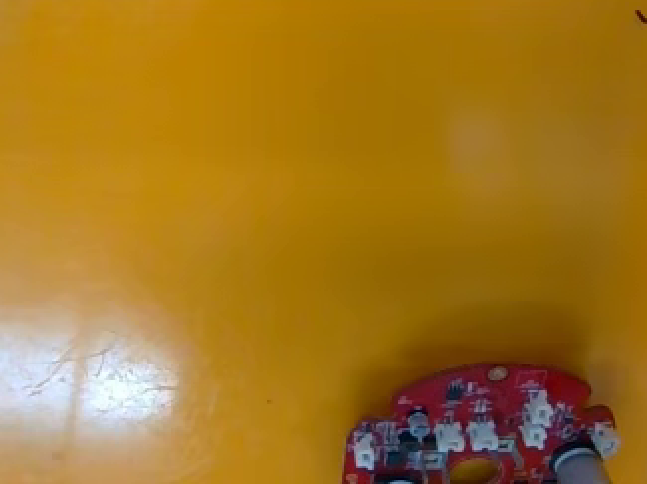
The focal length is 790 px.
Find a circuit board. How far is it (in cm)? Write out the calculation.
Pixel: (478, 427)
Edges: (347, 441), (615, 430)
Apparent size = sqrt((615 - 347)^2 + (441 - 430)^2) = 268 px
Physical size ≈ 9.1 cm
Depth = focal length * physical size / apparent size = 790 * 9.1 / 268 = 26.8 cm
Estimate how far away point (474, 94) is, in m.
0.23
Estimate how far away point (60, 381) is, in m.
0.26
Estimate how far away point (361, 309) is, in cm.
25.2
